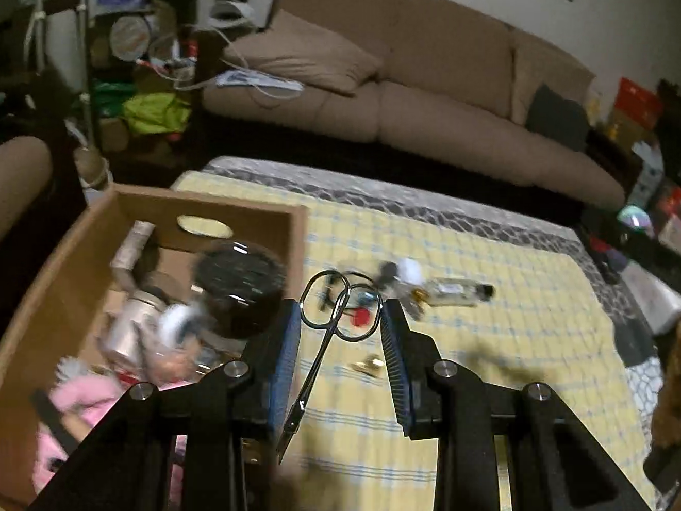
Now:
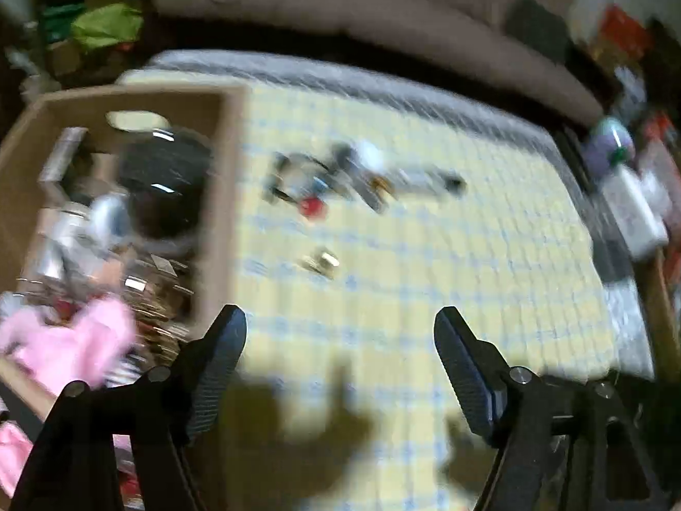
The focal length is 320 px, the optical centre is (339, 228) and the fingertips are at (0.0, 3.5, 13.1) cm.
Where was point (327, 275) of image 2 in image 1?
[373, 375]
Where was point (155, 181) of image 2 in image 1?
[232, 292]
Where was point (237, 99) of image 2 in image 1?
[298, 220]
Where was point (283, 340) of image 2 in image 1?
[332, 429]
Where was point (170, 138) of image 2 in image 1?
[244, 251]
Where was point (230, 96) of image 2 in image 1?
[292, 216]
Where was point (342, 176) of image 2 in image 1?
[387, 290]
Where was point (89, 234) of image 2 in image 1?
[161, 324]
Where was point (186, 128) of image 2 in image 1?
[256, 243]
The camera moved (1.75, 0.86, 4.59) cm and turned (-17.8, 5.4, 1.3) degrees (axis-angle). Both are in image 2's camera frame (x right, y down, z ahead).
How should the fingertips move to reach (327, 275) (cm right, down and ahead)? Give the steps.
In image 1: (373, 375)
Lens distortion: too large to triangulate
Estimated depth ≈ 27.3 cm
Right of the camera = (x - centre x) * depth / focal length = (327 - 339) * 27.3 / 320 = -1.0 cm
Down from the camera = (y - centre y) * depth / focal length = (275 - 228) * 27.3 / 320 = 4.0 cm
From the fingertips = (right, down, depth) - fingertips = (-1.0, 4.0, 27.3) - (0.0, 3.5, 13.1) = (-1.0, 0.5, 14.2) cm
Between the fingers? no
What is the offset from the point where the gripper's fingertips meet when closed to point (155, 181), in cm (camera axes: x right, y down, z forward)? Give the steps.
In image 1: (232, 292)
Lens distortion: too large to triangulate
Estimated depth ≈ 18.3 cm
Right of the camera ≈ -12.0 cm
Down from the camera ≈ -3.1 cm
From the fingertips = (right, down, depth) - fingertips = (-12.0, -3.1, 18.3) - (0.0, 3.5, 13.1) = (-12.0, -6.6, 5.2) cm
Between the fingers? no
